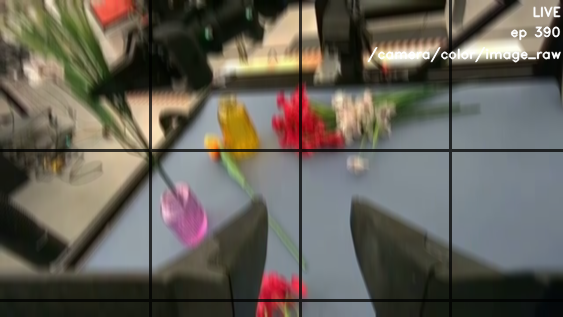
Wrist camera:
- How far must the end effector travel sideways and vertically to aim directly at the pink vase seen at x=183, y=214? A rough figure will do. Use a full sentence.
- In the wrist camera view, aligning the jaws with the pink vase seen at x=183, y=214 takes a move of 6 inches to the left and 6 inches down.
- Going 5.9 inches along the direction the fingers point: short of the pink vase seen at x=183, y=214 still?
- yep
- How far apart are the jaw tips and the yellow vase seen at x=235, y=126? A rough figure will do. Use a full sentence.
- The gap between the jaw tips and the yellow vase seen at x=235, y=126 is about 17 inches.
